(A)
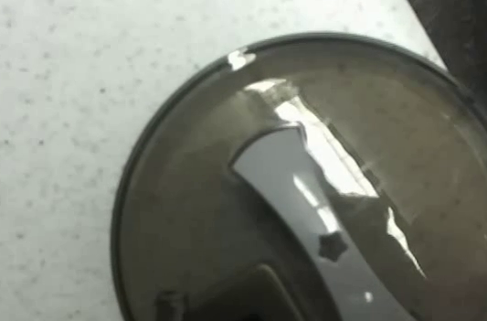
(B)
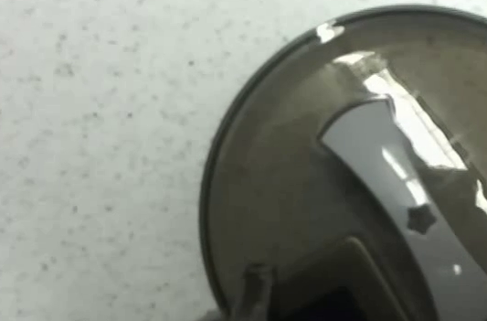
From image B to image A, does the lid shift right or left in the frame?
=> left
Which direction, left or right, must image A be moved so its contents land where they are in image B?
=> right
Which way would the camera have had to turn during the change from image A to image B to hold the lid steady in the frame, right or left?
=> right
